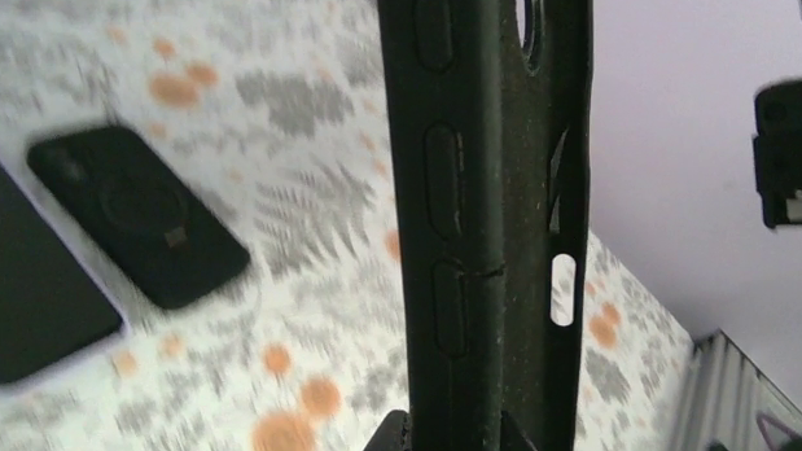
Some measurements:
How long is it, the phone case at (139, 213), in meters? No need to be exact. 0.15 metres or so.
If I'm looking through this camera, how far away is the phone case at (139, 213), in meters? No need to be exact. Roughly 0.37 metres from the viewpoint.
